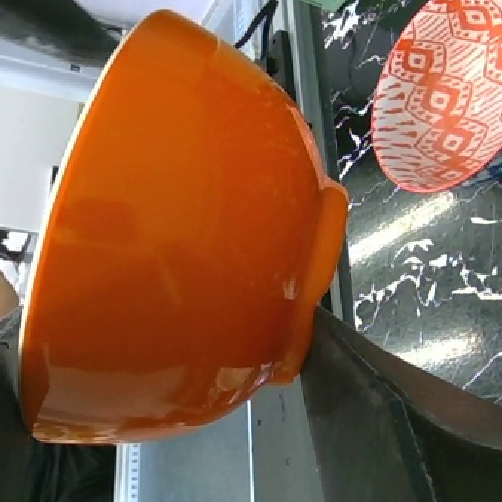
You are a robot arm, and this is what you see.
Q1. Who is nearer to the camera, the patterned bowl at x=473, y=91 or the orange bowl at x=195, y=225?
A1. orange bowl

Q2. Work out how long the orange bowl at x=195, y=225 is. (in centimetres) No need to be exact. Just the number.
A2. 9

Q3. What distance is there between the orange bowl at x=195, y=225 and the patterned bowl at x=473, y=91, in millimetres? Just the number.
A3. 306

